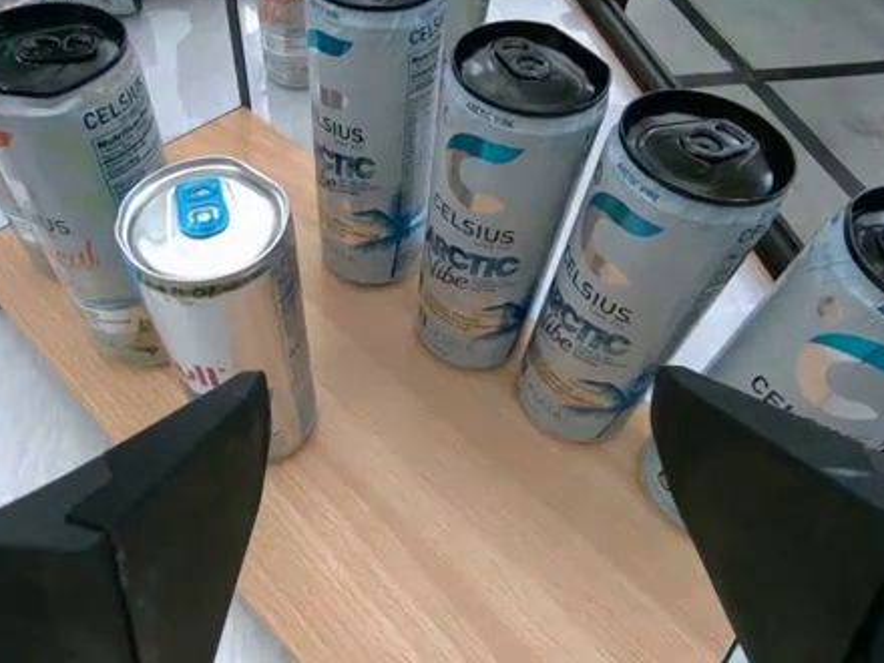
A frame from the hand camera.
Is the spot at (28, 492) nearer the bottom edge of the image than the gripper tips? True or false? True.
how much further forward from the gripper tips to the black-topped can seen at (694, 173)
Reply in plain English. Ignoring sideways offset, the black-topped can seen at (694, 173) is ahead of the fingertips along the gripper's axis by 0.096 meters.
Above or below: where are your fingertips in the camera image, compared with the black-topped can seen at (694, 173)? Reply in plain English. The fingertips appear below the black-topped can seen at (694, 173) in the camera image.
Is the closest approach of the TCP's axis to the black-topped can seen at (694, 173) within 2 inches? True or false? False.
